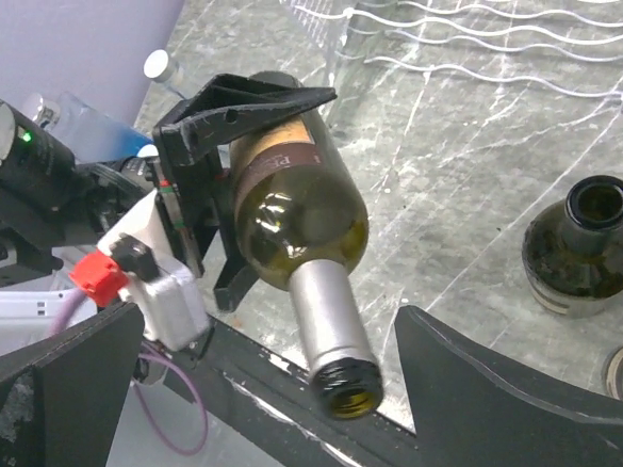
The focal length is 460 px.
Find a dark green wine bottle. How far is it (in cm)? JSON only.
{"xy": [584, 244], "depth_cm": 26.2}
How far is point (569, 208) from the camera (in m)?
0.235
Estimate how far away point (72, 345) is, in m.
0.104
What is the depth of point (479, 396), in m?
0.084
